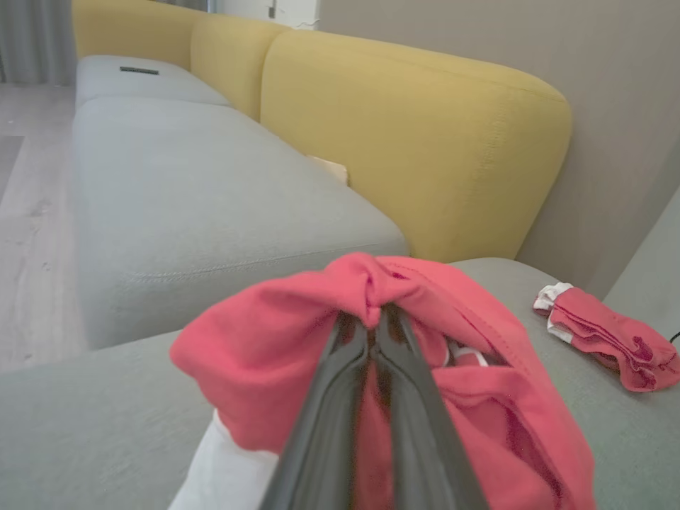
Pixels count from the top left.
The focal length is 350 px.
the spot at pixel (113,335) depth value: 0.479 m.
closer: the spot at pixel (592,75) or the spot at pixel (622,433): The spot at pixel (622,433).
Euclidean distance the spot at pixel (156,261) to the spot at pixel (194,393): 0.268 m.
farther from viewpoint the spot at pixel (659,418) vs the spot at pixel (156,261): The spot at pixel (156,261).
